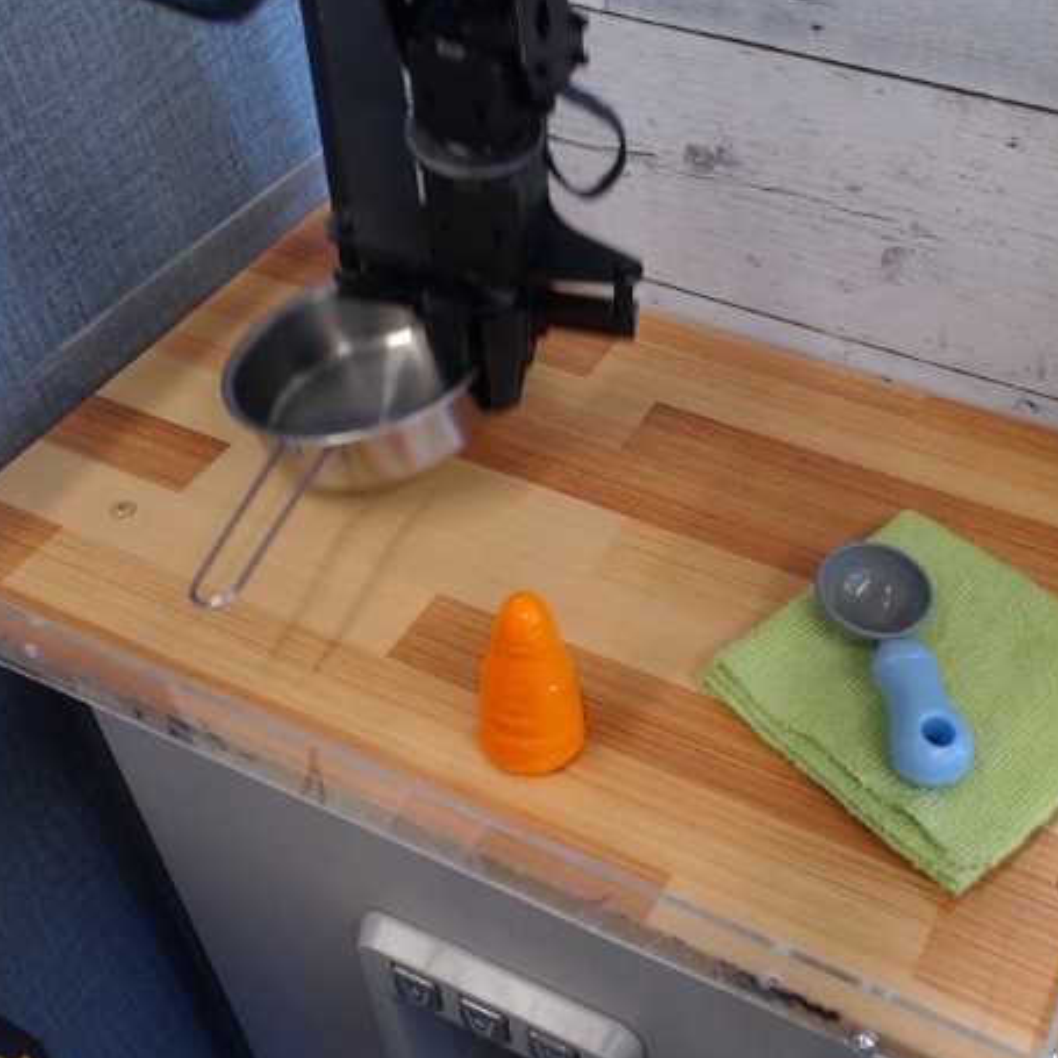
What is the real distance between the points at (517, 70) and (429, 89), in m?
0.026
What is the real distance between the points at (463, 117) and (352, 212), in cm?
7.3
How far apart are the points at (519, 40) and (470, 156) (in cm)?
4.3
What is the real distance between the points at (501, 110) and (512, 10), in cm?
2.8
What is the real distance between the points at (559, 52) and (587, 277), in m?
0.072
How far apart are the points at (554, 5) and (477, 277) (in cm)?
9.3
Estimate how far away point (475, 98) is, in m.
0.396
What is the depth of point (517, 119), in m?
0.410
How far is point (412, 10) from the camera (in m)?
0.399
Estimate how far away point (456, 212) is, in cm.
43.2
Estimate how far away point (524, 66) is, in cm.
38.7
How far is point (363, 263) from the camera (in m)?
0.471
